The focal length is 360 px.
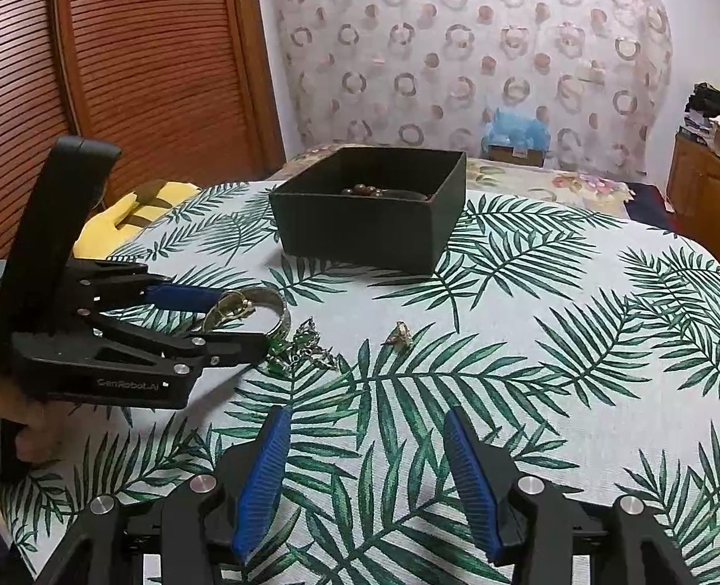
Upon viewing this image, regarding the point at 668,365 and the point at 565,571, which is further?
the point at 668,365

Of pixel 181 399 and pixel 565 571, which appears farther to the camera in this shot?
pixel 181 399

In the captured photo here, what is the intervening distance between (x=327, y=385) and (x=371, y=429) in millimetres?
38

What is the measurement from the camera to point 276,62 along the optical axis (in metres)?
1.97

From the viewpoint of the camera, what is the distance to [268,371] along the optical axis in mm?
197

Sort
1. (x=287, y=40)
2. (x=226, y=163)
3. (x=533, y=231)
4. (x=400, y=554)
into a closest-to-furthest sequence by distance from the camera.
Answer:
(x=400, y=554) → (x=533, y=231) → (x=226, y=163) → (x=287, y=40)

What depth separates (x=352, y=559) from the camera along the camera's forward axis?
0.363 feet

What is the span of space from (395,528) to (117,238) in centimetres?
72.7

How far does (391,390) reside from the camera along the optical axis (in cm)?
17.7

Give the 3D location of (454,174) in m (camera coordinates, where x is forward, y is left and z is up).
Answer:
(0.267, -0.074, 0.094)

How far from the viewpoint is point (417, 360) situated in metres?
0.19

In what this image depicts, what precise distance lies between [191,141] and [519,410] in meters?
1.23

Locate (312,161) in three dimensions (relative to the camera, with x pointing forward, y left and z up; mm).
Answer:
(1363, 192, 529)

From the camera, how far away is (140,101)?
0.80 m

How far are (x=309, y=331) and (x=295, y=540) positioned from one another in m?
0.13

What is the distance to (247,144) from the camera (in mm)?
1294

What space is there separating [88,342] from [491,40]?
7.100ft

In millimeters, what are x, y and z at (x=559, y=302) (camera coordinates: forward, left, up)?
(213, -133, -4)

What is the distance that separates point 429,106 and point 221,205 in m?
1.85

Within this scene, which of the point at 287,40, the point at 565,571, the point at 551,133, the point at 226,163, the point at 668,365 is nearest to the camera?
the point at 565,571

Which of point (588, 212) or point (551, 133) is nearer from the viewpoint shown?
point (588, 212)

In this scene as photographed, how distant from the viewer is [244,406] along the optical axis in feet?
0.59

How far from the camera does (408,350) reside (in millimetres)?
198
